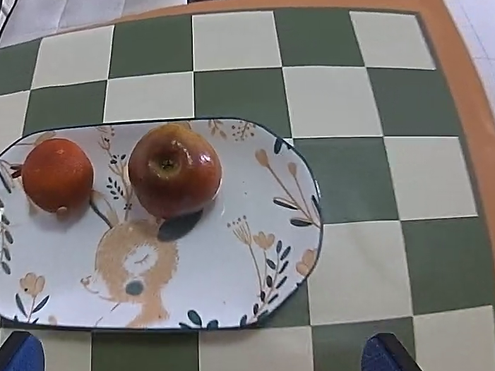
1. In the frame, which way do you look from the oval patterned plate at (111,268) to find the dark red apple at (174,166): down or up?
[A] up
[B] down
[A]
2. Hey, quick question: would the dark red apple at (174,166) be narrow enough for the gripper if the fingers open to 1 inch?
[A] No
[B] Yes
[A]
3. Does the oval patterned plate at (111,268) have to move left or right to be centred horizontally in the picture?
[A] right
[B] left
[A]
